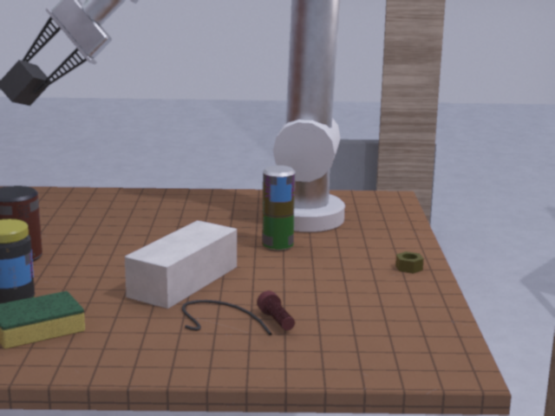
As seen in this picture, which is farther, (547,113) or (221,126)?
(547,113)

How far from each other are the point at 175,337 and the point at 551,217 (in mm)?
2818

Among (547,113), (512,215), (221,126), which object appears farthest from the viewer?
(547,113)

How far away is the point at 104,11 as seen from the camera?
1562 millimetres

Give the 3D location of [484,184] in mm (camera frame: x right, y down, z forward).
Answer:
(950, -110, 4118)

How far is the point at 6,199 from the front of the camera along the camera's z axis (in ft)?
4.474

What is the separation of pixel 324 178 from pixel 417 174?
1.689 metres

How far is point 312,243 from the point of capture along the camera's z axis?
1511 mm

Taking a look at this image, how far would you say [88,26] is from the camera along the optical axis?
61.80 inches

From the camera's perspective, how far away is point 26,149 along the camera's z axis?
4.585 metres

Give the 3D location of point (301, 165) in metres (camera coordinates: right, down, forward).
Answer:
(0.041, -0.072, 1.528)

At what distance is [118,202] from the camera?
5.586 feet

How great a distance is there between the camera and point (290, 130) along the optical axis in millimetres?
1512

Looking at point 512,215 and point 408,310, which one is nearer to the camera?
point 408,310

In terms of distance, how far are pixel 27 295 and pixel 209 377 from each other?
33.4cm

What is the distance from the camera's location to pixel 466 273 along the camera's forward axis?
10.188ft

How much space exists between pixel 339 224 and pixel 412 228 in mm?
130
